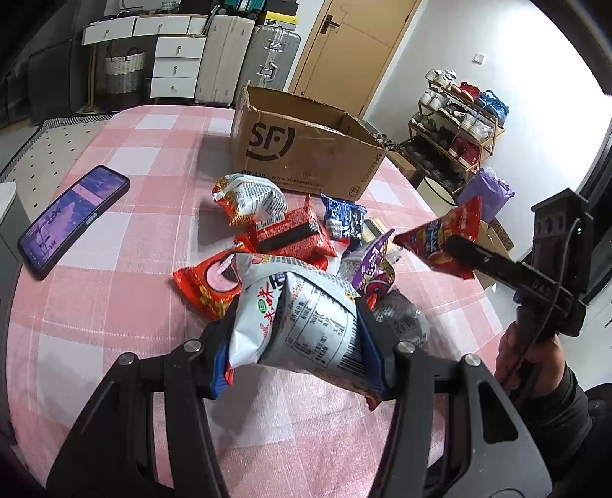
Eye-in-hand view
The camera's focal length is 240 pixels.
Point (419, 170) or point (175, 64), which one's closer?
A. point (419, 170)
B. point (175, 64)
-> B.
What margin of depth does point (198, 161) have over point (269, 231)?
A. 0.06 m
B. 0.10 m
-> B.
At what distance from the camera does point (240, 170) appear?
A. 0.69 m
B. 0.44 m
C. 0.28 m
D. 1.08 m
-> C.
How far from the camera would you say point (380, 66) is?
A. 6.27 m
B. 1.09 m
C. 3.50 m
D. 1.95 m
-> D.
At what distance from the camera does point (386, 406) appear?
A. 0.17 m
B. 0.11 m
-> A.
